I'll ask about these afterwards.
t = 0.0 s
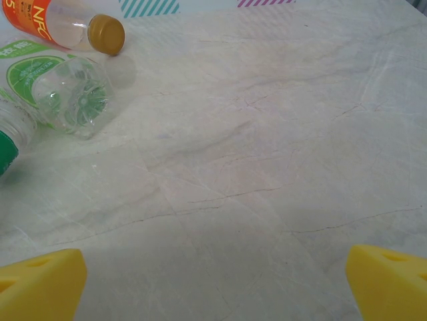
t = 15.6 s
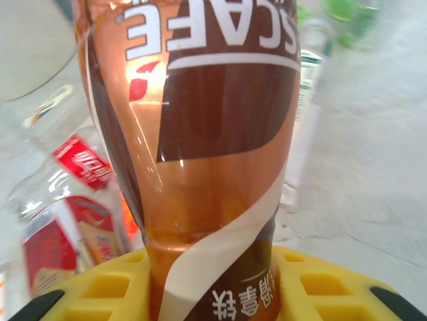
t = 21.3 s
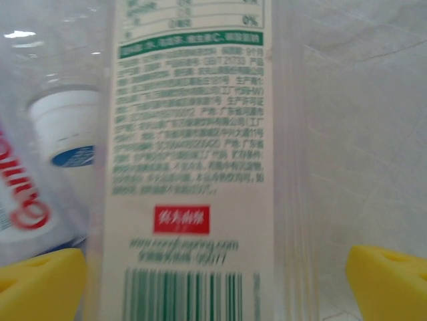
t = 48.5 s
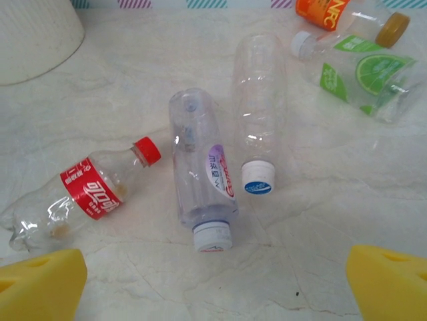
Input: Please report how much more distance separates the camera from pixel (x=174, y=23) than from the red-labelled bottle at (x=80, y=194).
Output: Approx. 10.3in.
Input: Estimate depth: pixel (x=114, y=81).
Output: Approx. 16.9in.
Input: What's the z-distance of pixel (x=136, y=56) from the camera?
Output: Approx. 18.2in.
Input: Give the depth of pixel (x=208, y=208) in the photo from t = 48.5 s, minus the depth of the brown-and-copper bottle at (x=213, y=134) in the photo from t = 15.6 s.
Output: 6.5in.
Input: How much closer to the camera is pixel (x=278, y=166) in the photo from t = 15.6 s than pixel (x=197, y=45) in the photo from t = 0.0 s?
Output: 10.1in.
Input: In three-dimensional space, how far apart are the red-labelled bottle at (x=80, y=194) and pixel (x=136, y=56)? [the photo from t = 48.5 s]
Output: Approx. 12.1in.
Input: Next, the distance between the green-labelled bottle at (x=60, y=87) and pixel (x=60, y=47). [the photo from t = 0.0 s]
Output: Approx. 7.0in.
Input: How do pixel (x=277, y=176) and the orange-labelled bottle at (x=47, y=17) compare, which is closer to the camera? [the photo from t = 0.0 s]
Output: Pixel (x=277, y=176).
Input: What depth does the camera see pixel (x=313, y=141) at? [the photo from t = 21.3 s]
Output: Approx. 4.7in.
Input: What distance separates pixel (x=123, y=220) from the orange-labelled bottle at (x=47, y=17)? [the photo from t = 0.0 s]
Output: Approx. 10.5in.
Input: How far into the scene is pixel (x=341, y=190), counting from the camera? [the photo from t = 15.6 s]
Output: Approx. 8.4in.
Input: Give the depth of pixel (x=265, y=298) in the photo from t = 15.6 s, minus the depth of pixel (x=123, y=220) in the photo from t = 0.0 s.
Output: -4.4in.
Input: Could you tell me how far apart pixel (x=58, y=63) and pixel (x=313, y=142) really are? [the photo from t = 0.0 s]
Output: Approx. 8.3in.
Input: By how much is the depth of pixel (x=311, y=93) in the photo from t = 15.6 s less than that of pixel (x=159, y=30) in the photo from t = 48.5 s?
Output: 12.0in.
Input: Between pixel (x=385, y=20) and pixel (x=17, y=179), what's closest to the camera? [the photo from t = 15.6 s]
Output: Pixel (x=385, y=20).
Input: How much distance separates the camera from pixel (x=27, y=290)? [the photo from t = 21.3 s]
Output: Approx. 2.6in.
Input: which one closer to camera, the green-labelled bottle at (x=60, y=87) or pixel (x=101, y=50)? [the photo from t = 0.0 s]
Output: The green-labelled bottle at (x=60, y=87).
